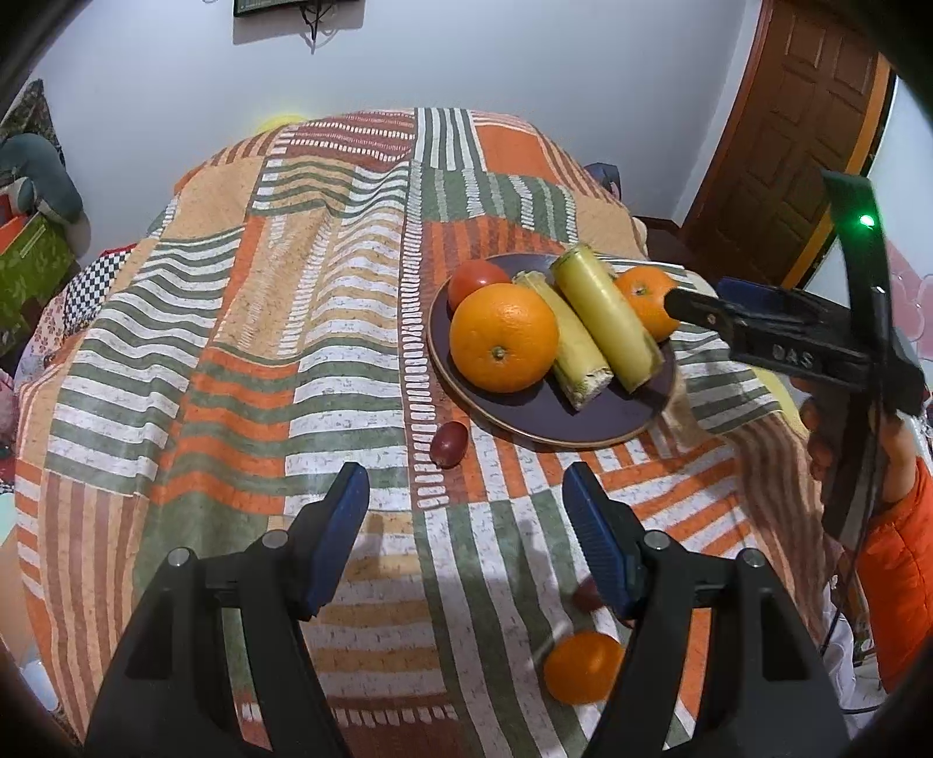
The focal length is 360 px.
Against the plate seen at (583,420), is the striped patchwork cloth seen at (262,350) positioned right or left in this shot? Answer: left
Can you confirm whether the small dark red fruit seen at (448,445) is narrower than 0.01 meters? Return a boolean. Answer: False
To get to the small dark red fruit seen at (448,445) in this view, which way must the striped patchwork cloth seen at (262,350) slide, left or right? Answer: right
